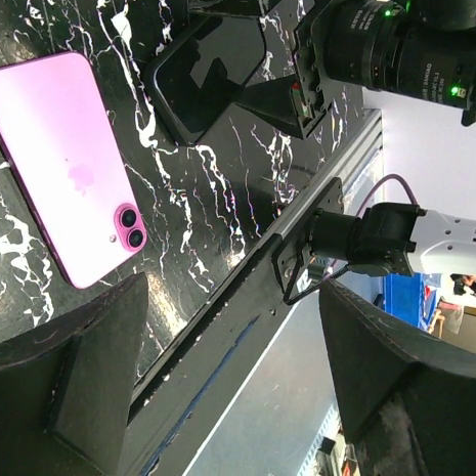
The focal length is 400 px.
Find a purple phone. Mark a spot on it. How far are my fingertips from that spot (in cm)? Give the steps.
Where the fingertips would meet: at (235, 286), depth: about 14.9 cm
Purple phone: at (42, 104), depth: about 23.3 cm
Ahead = object depth - fingertip depth = 23.3 - 14.9 = 8.4 cm
Right of the fingertips: about -11.5 cm
Down from the fingertips: about -9.5 cm
Total distance = sqrt(ahead^2 + right^2 + down^2) = sqrt(8.4^2 + (-11.5)^2 + (-9.5)^2) = 17.1 cm
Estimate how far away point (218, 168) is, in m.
0.386
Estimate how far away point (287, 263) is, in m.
0.513
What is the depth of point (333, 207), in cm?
59.9
